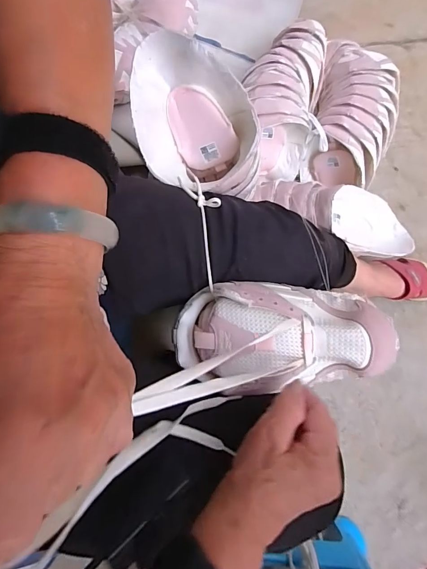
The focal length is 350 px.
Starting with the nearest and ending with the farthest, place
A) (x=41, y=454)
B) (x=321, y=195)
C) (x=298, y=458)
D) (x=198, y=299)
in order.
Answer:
(x=41, y=454)
(x=298, y=458)
(x=198, y=299)
(x=321, y=195)

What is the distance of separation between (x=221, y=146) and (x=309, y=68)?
0.390 meters

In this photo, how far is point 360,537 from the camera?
783mm

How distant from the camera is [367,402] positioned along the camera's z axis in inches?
31.50

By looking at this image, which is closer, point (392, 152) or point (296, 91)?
point (296, 91)

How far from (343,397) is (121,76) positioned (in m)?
0.781

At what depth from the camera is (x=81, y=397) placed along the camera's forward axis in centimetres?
14.3

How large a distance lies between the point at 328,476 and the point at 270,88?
624 mm

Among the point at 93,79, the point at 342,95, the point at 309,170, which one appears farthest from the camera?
the point at 309,170

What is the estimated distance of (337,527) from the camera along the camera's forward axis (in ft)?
2.425

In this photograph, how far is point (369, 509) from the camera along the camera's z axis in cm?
79.9

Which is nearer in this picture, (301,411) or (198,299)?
(301,411)

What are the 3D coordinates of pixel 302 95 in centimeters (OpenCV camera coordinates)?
(18.7, -40.5, 67.9)

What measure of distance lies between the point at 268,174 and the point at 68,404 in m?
0.692

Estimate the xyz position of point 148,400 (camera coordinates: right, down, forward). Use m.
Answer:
(-0.040, 0.062, 0.230)

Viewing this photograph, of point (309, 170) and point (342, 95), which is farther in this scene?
point (309, 170)

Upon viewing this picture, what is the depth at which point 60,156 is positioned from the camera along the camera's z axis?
0.148 meters

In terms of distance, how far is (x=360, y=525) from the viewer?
0.792 metres

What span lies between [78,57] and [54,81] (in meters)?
0.020

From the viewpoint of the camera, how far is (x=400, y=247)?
705 mm

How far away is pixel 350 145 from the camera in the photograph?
66.8cm

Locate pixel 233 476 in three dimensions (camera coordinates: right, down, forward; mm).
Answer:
(12, 128, 299)

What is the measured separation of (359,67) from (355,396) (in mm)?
675
